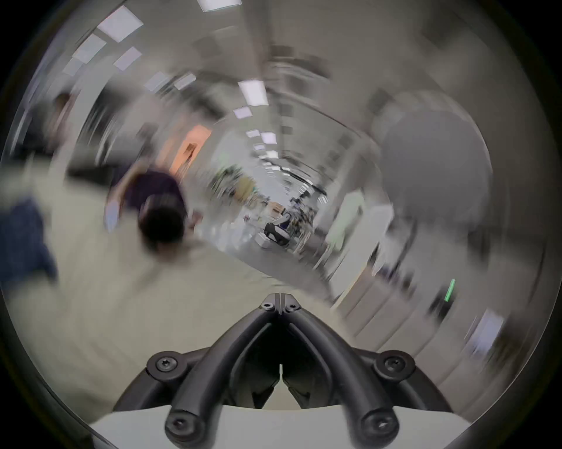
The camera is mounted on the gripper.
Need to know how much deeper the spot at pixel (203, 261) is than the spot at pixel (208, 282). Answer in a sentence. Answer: Depth difference is 10.6 centimeters.
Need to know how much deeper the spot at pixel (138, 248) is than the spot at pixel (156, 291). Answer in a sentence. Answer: Depth difference is 5.8 centimeters.
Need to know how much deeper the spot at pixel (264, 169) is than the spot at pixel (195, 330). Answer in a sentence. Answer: Depth difference is 459.5 centimeters.
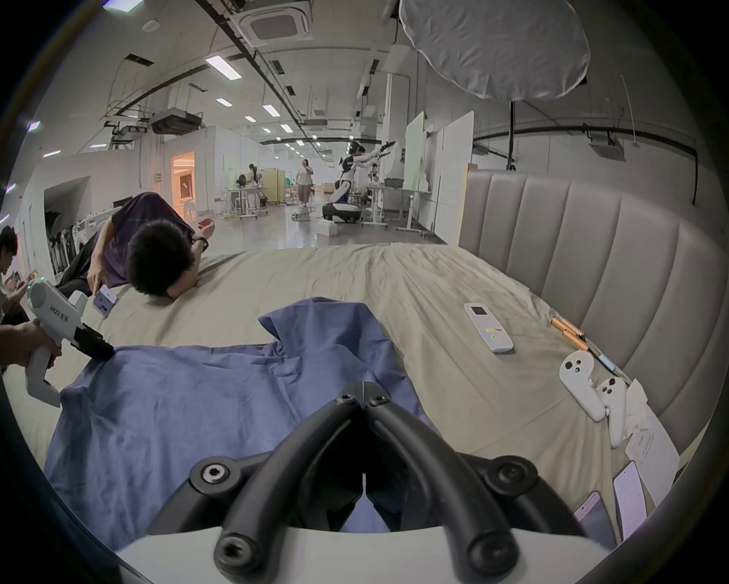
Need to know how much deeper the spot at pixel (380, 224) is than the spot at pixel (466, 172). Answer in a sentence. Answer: Depth difference is 296.2 centimeters.
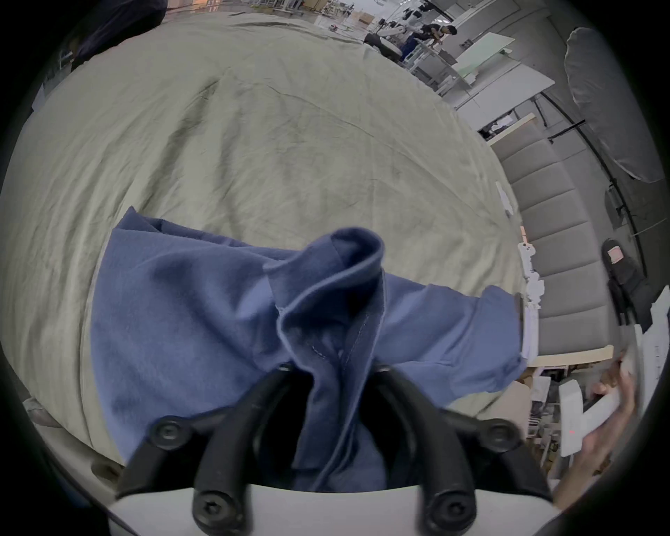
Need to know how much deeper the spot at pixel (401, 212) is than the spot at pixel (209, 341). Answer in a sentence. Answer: Depth difference is 10.1 centimeters.
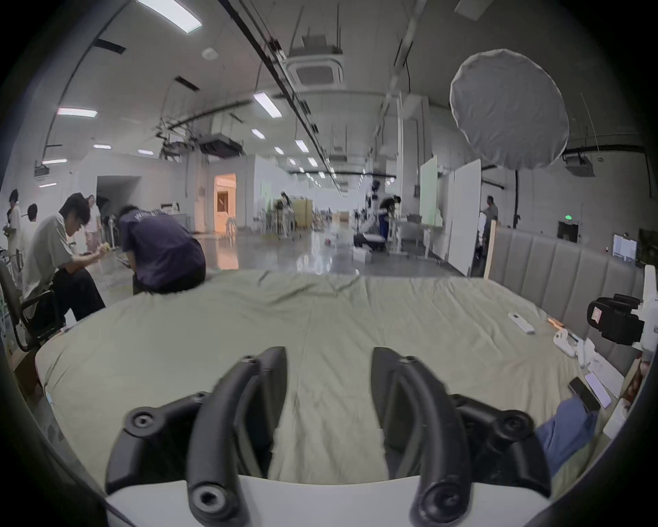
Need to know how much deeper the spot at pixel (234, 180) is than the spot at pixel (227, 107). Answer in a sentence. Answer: Depth difference is 285.4 centimeters.
